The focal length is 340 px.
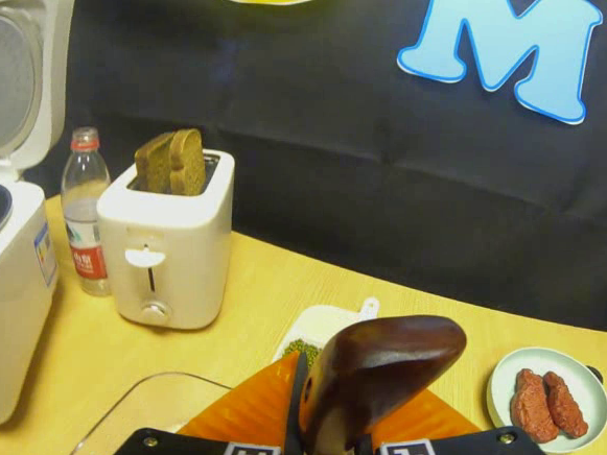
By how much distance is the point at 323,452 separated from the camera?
82 millimetres

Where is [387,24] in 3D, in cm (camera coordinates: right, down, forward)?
(12.5, -35.8, 42.0)

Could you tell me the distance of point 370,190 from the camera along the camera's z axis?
1.782ft

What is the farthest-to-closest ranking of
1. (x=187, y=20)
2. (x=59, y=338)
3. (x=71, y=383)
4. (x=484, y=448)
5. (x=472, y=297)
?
(x=472, y=297) > (x=187, y=20) > (x=59, y=338) > (x=71, y=383) > (x=484, y=448)

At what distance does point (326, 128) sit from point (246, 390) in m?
0.479

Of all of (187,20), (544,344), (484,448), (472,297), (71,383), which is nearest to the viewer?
(484,448)

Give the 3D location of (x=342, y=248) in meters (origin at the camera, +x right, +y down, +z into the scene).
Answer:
(0.070, 0.044, 0.600)

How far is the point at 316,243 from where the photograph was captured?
1.995ft

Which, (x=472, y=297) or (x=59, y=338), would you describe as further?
(x=472, y=297)

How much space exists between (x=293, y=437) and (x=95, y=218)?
0.304m

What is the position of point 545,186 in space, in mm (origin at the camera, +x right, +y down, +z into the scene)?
(408, -76, 455)

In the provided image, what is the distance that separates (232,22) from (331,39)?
0.574ft

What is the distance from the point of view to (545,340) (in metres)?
0.387

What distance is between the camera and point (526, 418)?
0.804 ft

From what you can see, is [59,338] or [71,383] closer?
[71,383]

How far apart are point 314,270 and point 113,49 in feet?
2.048

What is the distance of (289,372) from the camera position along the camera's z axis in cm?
12.4

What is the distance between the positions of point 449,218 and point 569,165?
249mm

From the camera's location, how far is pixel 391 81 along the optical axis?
0.462 metres

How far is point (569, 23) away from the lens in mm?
325

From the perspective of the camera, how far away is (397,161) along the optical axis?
51.2 cm

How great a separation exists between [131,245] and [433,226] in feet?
1.519
